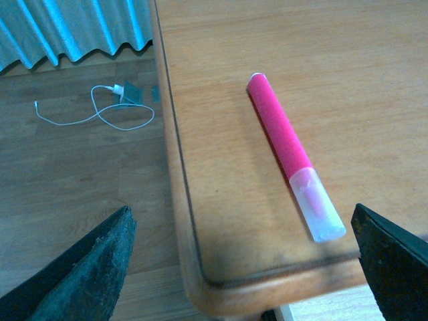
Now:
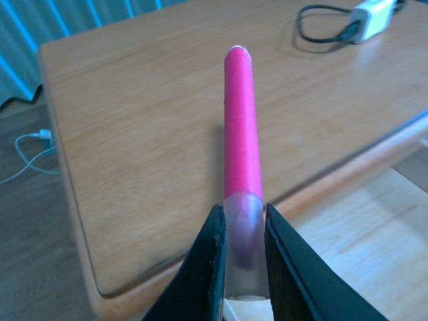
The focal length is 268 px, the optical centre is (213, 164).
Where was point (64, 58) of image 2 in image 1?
[178, 10]
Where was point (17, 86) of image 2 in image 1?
[104, 39]
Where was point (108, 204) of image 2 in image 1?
[221, 173]
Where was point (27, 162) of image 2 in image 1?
[97, 111]
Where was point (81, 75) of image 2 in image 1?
[195, 29]
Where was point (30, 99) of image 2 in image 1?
[112, 54]
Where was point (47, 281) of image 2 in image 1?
[89, 226]
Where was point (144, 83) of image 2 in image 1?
[265, 51]
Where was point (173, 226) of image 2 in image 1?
[301, 223]
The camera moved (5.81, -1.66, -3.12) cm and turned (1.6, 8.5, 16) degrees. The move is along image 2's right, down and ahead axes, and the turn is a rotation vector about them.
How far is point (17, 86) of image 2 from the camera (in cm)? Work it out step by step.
Match in image 1: (104, 39)
Lens distortion: small
With the camera's turn undone = (104, 39) rotated by (-1.6, -8.5, -16) degrees = (24, 81)
Parallax in x = 24 - 17 = 7 px, too small to triangulate
Depth by eye ~ 115.7 cm
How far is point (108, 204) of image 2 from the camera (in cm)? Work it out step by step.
Match in image 1: (221, 173)
Lens distortion: small
With the camera's turn undone = (221, 173) rotated by (-1.6, -8.5, -16) degrees = (185, 183)
Parallax in x = 185 - 108 = 77 px
Pixels from centre = 185 - 213 = -28 px
Depth = (focal length * move right - pixels from centre * move ahead) / parallax = (268 * 5.81 - (-28) * (-3.12)) / 77 = (1557.08 - 87.36) / 77 = 1469.72 / 77 = 19.1 cm
